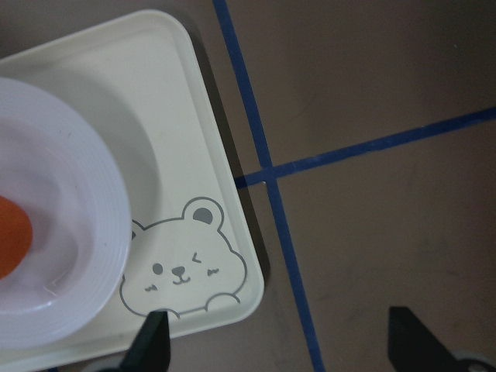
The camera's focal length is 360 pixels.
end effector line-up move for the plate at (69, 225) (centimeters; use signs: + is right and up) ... -16.8, 0.6
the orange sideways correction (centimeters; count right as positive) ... -20.3
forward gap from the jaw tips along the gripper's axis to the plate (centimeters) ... 15.3
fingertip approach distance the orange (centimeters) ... 12.9
